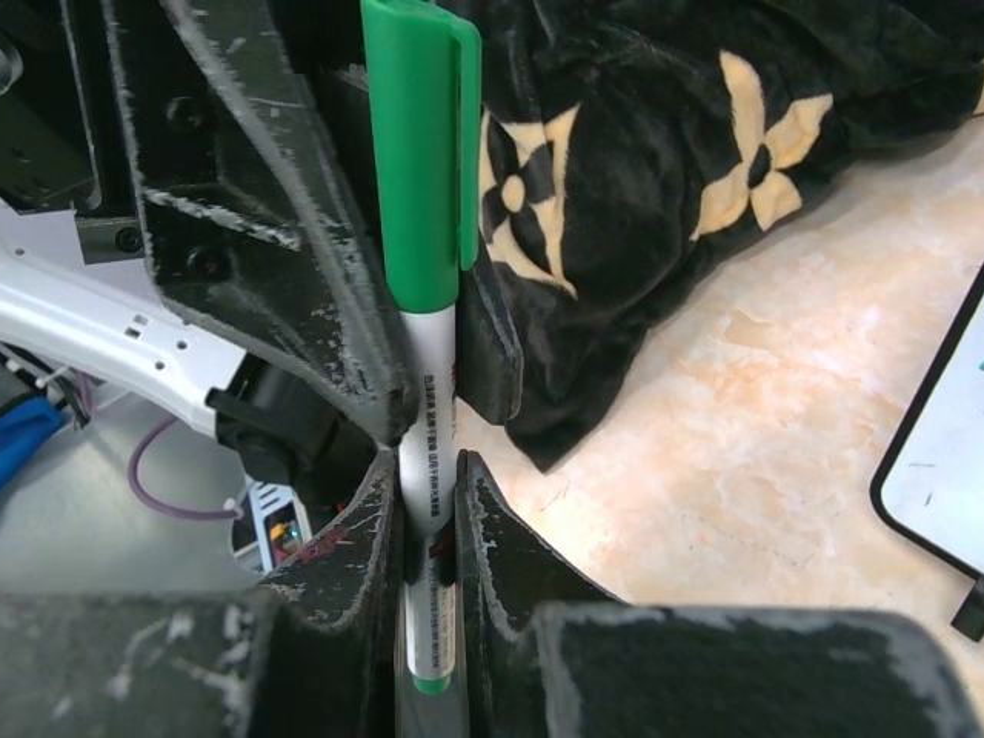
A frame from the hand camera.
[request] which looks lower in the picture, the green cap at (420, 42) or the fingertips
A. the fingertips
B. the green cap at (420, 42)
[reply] A. the fingertips
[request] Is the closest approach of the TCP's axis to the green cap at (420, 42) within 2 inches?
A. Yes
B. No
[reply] B. No
